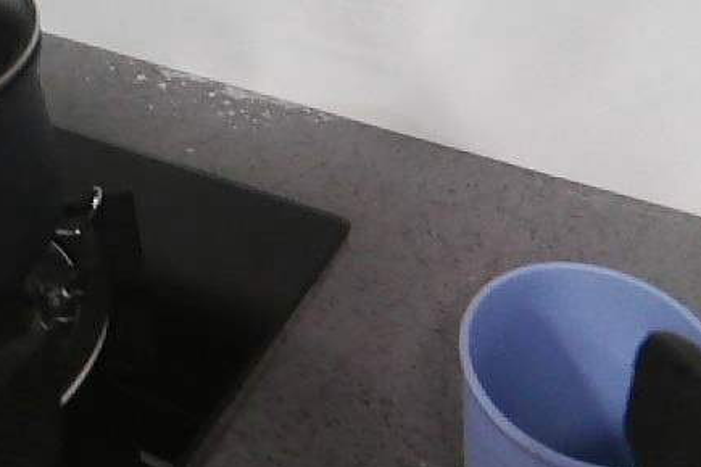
Tell me whether the jaws would still fall short of the pale blue cup at column 545, row 453 once pushed 0.1 m along their axis. (yes/no)
no
On the wrist camera, does the arm need to shift up or down to be pointed dead at the pale blue cup at column 545, row 453?
down
Determine the left-right offset of the pale blue cup at column 545, row 453 from the fingertips. Answer in meters. Round it. Leave out the unit. Use signs: + is right.
0.05
